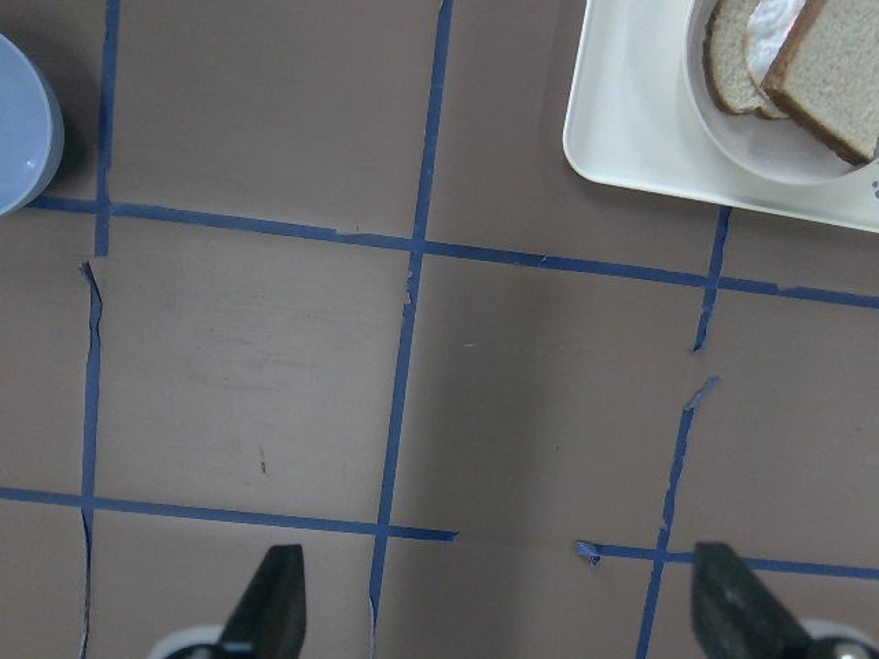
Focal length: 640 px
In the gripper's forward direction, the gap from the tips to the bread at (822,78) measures 12.3 in.
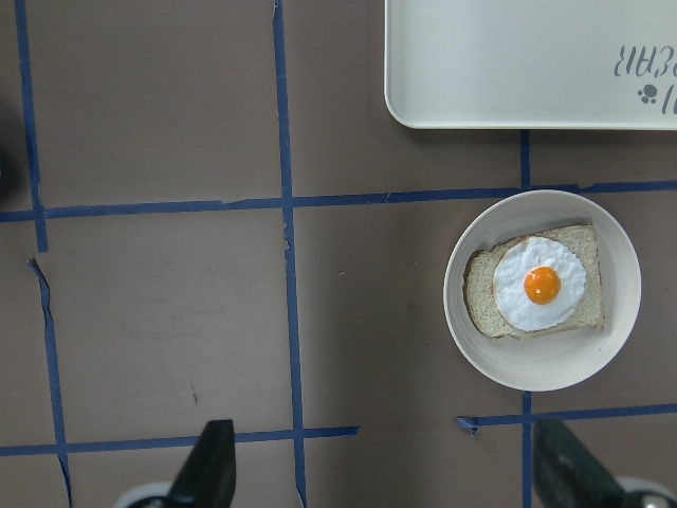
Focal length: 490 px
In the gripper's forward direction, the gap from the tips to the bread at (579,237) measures 13.0 in.
